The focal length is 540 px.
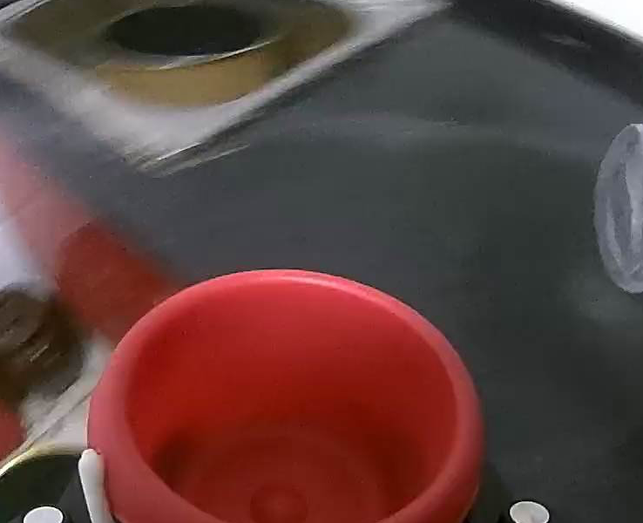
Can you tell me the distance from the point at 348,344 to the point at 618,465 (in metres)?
0.220

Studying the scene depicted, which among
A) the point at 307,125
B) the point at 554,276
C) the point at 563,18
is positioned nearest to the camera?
the point at 554,276

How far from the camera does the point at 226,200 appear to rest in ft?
1.154

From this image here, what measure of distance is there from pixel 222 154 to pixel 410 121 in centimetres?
15.2

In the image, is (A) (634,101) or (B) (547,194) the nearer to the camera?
(B) (547,194)

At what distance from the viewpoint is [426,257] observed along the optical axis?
1.065ft

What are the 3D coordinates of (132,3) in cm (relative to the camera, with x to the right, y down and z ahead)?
(-27.0, -38.5, 69.2)

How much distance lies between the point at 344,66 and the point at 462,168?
16.4cm

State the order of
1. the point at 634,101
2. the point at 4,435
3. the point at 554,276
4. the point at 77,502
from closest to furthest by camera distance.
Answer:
the point at 77,502, the point at 554,276, the point at 634,101, the point at 4,435

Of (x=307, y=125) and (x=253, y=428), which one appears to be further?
(x=307, y=125)

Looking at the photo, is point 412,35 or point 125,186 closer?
point 125,186

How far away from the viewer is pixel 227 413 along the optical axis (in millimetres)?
108

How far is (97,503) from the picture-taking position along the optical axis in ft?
0.224

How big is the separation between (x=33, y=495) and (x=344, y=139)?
51.6cm

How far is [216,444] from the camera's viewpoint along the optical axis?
10.6 centimetres

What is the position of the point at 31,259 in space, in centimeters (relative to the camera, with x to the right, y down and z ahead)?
(-60.3, -0.9, 100.7)

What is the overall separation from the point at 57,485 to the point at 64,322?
1.759 feet

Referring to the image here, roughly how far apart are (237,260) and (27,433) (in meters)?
0.947

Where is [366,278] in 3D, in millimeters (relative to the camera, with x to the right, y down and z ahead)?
(26, 10, 313)

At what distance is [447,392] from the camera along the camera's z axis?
9.0 centimetres

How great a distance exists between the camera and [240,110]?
0.409 m

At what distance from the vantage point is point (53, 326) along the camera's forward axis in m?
0.969

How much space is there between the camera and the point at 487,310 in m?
0.300
